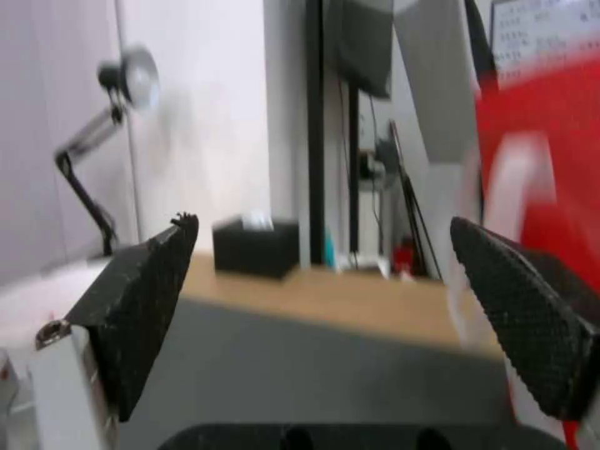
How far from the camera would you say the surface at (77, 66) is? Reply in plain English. Looking through the camera, the surface at (77, 66) is about 41.1 inches away.
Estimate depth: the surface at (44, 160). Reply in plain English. The z-distance from the camera to the surface at (44, 160) is 44.4 inches.
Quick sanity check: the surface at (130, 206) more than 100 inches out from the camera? No.
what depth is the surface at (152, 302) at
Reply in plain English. The surface at (152, 302) has a depth from the camera of 3.6 inches.
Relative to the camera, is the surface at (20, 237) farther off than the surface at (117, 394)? Yes.
